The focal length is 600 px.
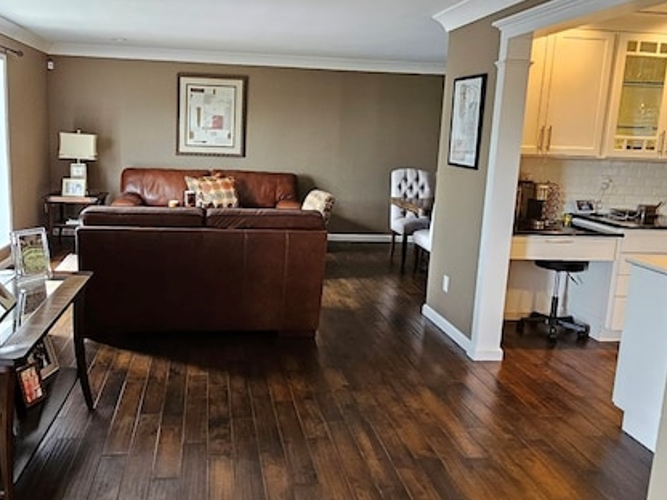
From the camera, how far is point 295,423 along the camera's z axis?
3.04 m

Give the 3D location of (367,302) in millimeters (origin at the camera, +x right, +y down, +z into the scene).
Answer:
(288, 451, 5330)

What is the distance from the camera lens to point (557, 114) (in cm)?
444

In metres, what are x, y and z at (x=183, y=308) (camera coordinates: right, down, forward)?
(-1.01, 0.39, 3.98)

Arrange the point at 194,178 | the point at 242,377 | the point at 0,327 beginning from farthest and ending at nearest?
the point at 194,178 > the point at 242,377 > the point at 0,327

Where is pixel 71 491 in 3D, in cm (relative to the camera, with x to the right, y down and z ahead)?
(-104, 96, 232)

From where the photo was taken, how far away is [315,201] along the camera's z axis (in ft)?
22.2

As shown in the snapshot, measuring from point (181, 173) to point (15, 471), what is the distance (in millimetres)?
5323

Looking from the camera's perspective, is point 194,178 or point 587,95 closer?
point 587,95

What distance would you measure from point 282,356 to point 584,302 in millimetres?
2411

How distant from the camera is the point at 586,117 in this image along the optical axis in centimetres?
449

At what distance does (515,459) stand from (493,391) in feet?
2.49

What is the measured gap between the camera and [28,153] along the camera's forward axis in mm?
6125

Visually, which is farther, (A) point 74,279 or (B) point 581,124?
(B) point 581,124

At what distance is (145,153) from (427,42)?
3.61 m

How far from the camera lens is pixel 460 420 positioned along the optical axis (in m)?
3.23

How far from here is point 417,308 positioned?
524 cm

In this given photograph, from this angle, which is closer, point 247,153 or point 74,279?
point 74,279

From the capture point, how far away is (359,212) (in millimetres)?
8052

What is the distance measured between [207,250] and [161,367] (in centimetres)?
80

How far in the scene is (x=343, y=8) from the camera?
437 centimetres

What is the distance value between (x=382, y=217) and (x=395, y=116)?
4.35 ft

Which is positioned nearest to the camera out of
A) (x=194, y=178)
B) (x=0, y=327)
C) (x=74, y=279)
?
(x=0, y=327)
